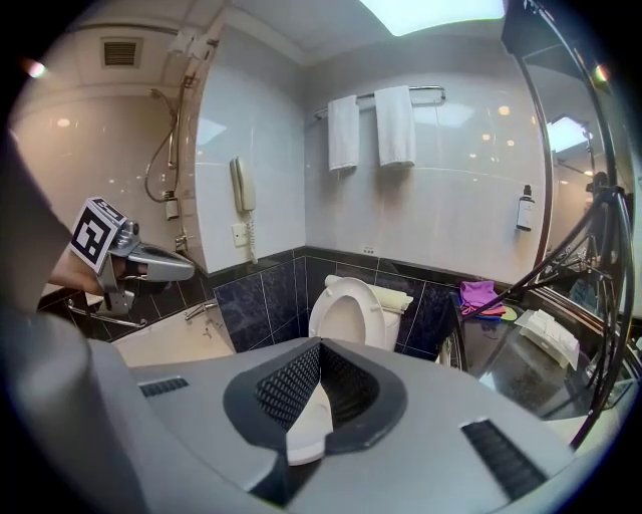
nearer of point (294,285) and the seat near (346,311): the seat near (346,311)
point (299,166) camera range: 0.76 m
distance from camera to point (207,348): 0.73 m
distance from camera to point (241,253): 0.60 m
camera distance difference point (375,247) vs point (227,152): 0.24 m
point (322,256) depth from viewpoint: 0.89 m
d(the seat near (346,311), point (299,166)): 0.79 m
